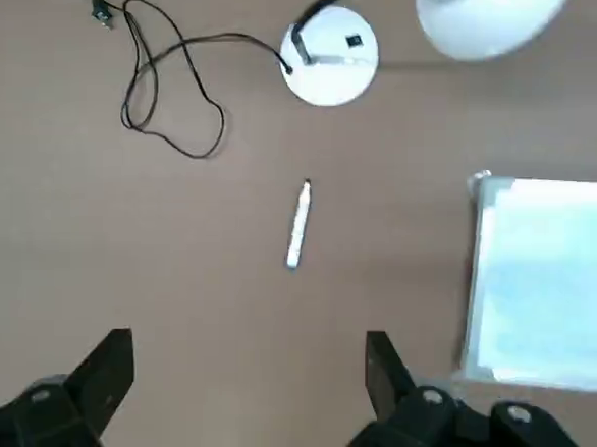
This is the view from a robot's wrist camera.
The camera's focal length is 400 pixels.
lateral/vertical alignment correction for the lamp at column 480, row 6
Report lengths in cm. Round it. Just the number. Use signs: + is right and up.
(16, 18)
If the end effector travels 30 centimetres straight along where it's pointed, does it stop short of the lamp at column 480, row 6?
no
